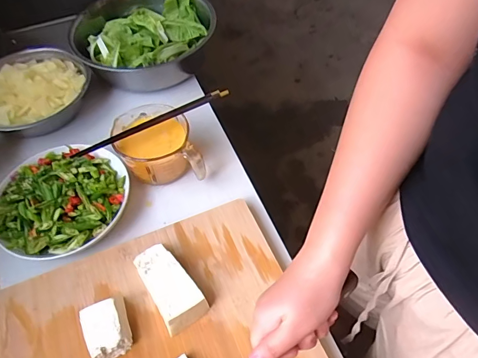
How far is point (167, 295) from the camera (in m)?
0.48
